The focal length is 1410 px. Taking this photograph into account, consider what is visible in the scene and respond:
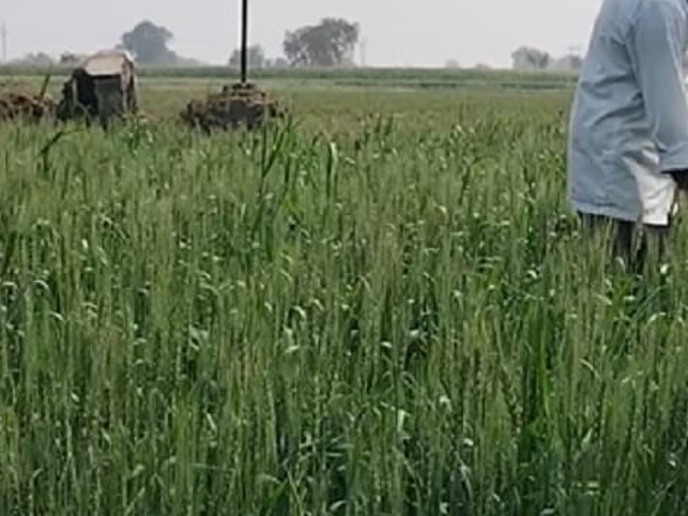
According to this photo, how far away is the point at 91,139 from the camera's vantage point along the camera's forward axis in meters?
10.2

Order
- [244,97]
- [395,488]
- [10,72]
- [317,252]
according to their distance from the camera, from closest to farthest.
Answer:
[395,488]
[317,252]
[244,97]
[10,72]

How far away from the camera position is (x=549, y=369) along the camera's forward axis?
10.1 feet

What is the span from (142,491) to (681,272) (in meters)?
2.00

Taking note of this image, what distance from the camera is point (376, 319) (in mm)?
3034

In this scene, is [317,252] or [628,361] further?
[317,252]

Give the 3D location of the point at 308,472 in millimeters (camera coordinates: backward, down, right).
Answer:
(-2560, 387, -61)

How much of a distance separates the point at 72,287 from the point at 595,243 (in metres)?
1.44

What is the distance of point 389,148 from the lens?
29.5 ft

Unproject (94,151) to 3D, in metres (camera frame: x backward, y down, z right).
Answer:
(-9.03, -0.66, -1.53)

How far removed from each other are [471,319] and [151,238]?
2039 mm

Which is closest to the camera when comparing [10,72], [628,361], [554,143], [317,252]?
[628,361]

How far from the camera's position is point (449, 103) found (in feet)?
118

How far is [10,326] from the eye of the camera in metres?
3.65

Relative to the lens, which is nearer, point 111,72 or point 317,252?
point 317,252

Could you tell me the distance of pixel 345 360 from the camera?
314 cm

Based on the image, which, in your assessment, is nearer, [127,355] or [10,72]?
[127,355]

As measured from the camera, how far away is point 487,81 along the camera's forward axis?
77197 millimetres

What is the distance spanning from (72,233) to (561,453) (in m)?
2.59

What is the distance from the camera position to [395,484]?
208 centimetres

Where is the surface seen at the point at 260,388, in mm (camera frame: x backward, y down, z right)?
(-2609, 238, -150)

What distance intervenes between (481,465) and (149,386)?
30.7 inches

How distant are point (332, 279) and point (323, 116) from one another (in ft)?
45.8
